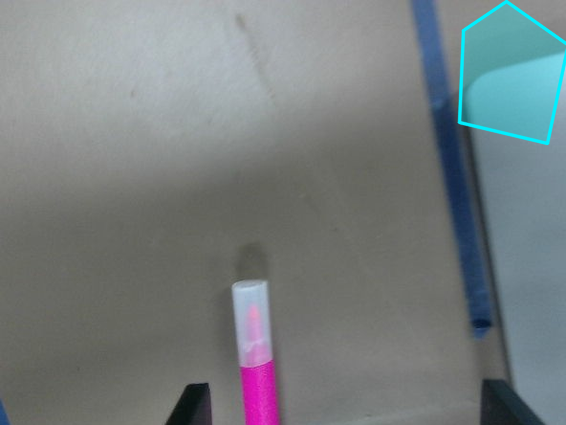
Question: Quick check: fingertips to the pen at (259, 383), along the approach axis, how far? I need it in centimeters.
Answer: 3.9 cm

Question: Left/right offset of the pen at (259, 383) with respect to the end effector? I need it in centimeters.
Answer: 3.5 cm to the left

